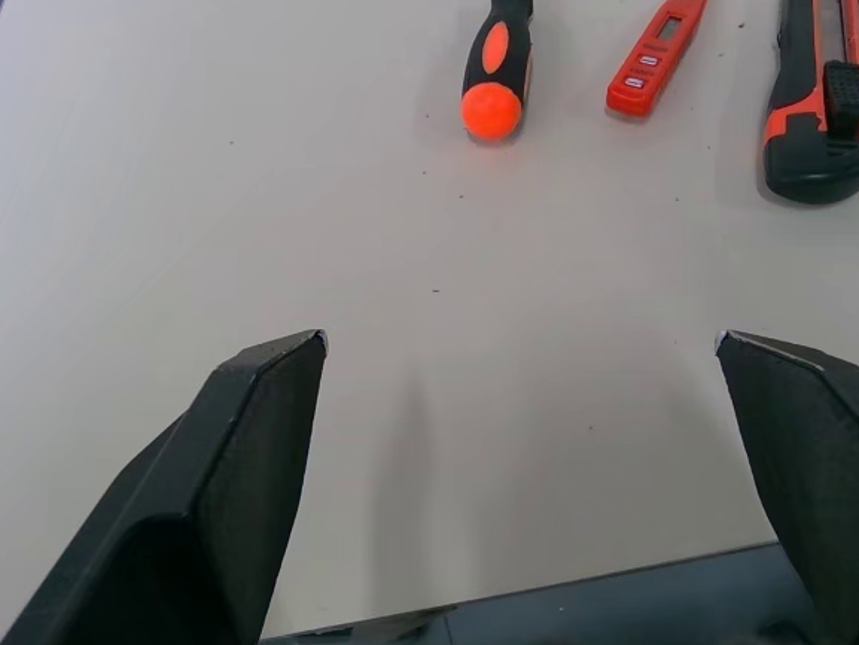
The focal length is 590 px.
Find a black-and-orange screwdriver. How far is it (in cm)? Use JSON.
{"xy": [500, 55], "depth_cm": 21.0}
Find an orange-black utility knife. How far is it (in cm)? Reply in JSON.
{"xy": [828, 134], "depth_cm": 18.5}
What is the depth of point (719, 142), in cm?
20.1
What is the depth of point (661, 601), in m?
0.14
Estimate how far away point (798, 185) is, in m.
0.18
